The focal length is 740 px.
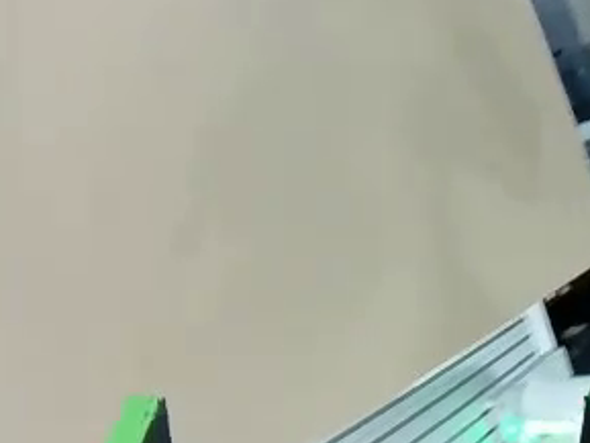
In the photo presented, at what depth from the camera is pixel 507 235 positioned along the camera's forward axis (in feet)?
3.024

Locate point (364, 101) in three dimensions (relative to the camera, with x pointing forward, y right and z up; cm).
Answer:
(79.8, 7.5, 13.1)

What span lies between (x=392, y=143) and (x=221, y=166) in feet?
0.800

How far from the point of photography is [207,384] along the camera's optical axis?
1.890ft

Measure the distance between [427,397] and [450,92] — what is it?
39.8 centimetres

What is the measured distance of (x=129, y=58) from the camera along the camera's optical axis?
60.5 cm

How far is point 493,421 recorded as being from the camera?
40.52 inches

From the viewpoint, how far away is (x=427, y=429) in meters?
0.929

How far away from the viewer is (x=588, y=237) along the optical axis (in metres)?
1.090

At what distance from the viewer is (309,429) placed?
631 mm

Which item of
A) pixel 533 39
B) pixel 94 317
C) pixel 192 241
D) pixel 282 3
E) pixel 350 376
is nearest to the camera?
pixel 94 317

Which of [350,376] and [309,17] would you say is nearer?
[350,376]

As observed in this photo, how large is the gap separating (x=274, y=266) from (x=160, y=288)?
0.395 ft

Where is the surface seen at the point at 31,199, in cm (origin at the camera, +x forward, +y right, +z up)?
(51.8, -19.2, 1.5)

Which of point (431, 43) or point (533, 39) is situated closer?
point (431, 43)

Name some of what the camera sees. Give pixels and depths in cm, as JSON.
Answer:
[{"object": "tan table", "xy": [96, 90], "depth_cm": 57.7}]

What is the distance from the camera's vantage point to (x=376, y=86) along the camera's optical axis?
0.820 metres

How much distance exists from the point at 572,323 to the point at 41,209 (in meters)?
2.147
